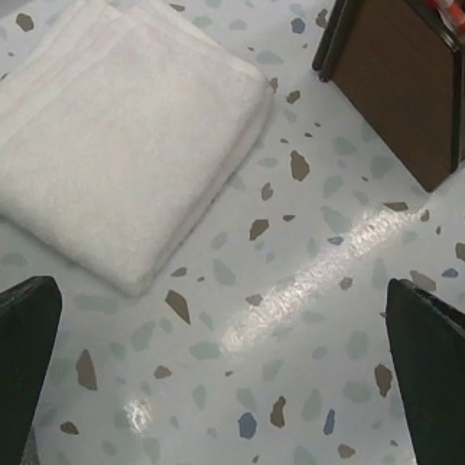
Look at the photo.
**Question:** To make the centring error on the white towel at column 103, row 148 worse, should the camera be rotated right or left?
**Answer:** right

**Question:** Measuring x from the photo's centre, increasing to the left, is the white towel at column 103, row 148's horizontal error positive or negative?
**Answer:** positive

